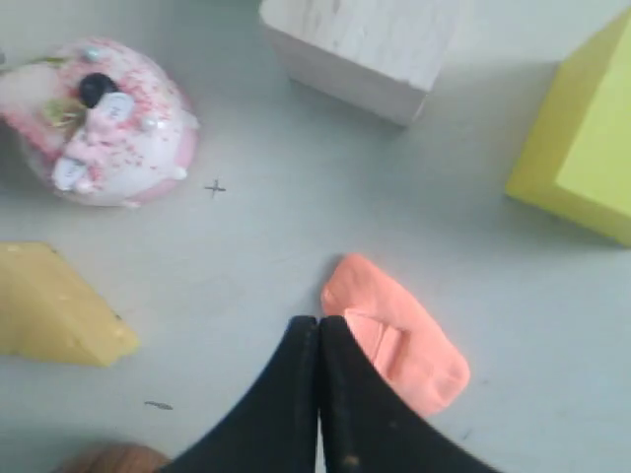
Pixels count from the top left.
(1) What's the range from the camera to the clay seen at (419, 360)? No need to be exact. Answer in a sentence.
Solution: The depth at the clay seen at (419, 360) is 8 inches.
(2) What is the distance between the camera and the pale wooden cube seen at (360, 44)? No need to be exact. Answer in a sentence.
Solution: The distance between the lens and the pale wooden cube seen at (360, 44) is 6 inches.
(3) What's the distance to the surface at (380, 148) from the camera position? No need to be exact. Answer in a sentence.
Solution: The surface at (380, 148) has a depth from the camera of 9 inches.
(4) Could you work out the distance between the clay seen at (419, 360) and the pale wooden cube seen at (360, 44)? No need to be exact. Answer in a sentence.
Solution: The segment joining the clay seen at (419, 360) and the pale wooden cube seen at (360, 44) has a length of 5 inches.
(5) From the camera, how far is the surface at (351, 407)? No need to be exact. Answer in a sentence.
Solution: The depth of the surface at (351, 407) is 3 inches.
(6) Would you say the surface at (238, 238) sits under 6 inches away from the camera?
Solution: No
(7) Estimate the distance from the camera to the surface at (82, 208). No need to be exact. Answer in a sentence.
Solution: The distance between the lens and the surface at (82, 208) is 9 inches.
